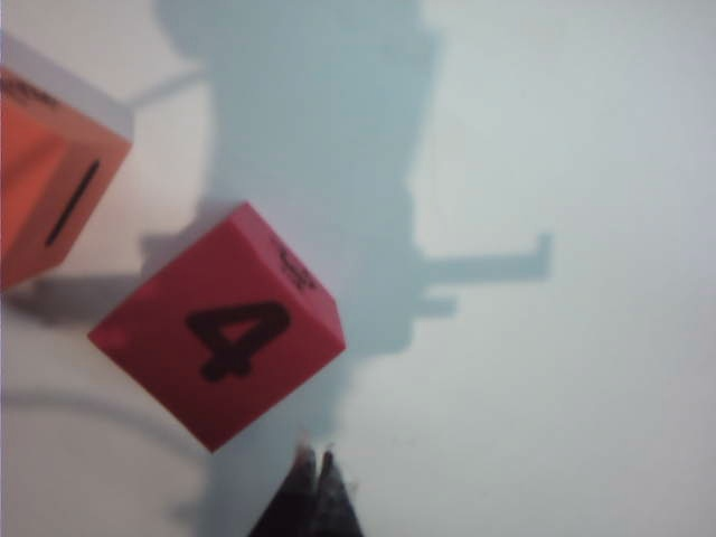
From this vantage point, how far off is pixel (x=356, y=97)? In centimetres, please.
18.3 cm
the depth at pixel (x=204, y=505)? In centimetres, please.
21.0 cm
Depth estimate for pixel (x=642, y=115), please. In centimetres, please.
19.9 cm
